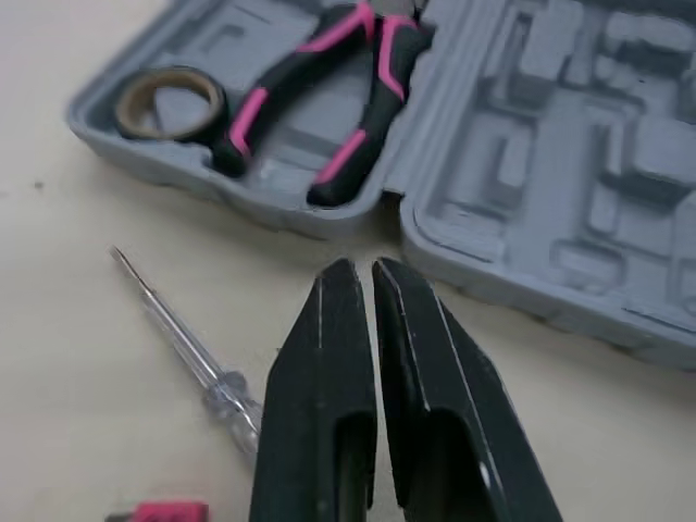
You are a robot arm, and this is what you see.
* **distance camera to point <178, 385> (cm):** 13.3
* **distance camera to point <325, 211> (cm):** 14.3
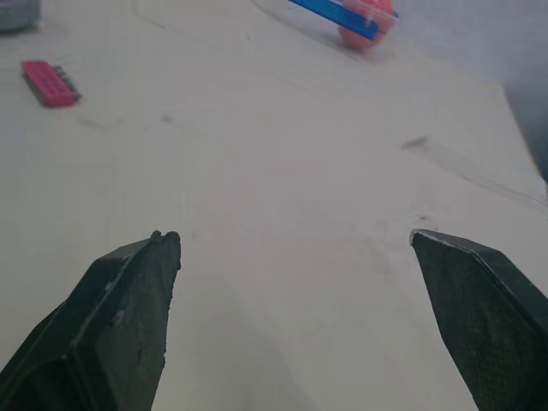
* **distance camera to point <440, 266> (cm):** 8.5
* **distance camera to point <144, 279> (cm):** 7.3
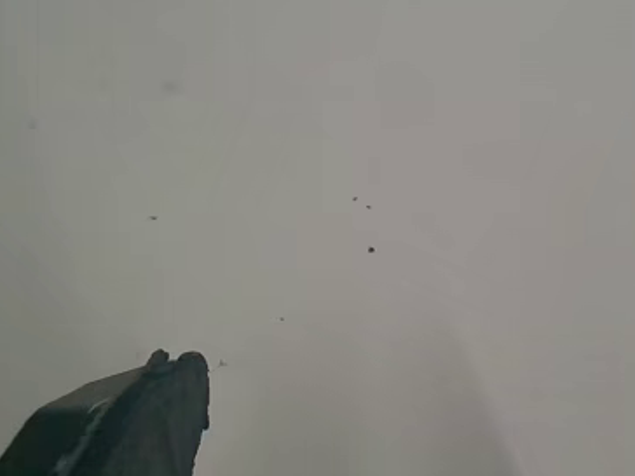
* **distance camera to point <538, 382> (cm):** 13.6
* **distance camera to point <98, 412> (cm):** 7.3
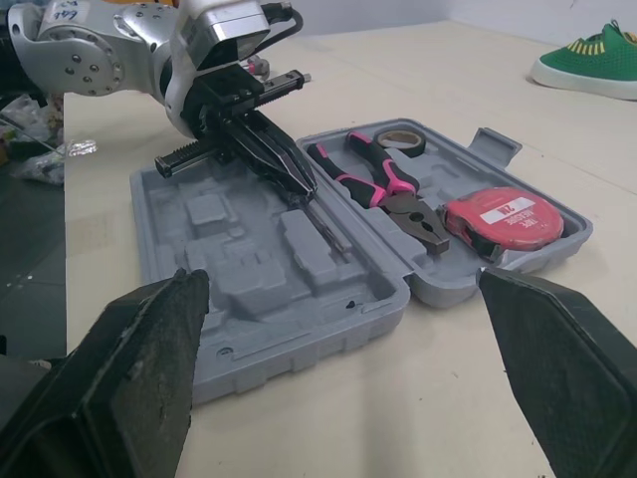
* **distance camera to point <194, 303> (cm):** 9.3
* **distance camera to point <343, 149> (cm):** 33.6
